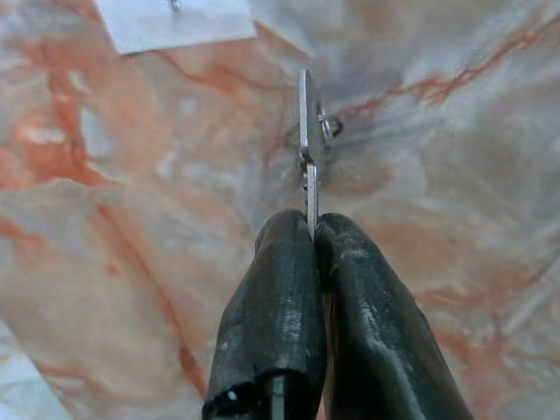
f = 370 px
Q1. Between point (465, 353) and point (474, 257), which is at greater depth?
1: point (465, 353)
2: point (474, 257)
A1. 1: point (465, 353)

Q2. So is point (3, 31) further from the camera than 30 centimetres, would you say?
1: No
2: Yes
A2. 1: No

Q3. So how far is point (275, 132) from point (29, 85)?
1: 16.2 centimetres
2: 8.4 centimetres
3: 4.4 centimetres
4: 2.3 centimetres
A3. 1: 16.2 centimetres

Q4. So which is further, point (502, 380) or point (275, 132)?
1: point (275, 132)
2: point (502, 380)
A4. 2: point (502, 380)

